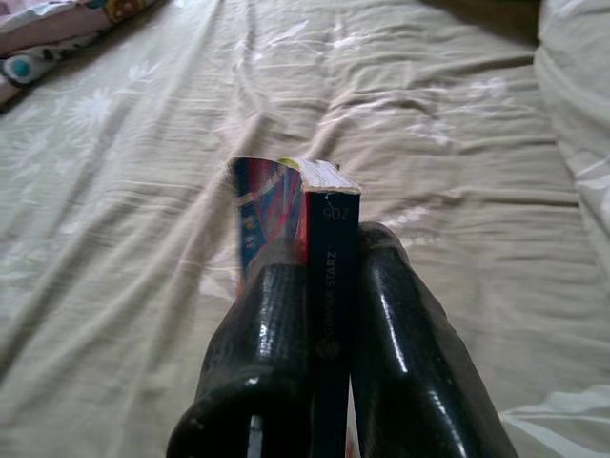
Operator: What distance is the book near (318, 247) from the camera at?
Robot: Roughly 2.9 inches
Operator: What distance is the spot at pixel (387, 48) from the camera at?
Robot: Roughly 20.6 inches
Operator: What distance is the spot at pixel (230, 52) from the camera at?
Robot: Roughly 23.1 inches
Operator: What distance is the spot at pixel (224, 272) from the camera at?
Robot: Roughly 14.3 inches
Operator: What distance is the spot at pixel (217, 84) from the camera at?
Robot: Roughly 21.6 inches
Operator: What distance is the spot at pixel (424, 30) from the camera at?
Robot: Roughly 20.7 inches
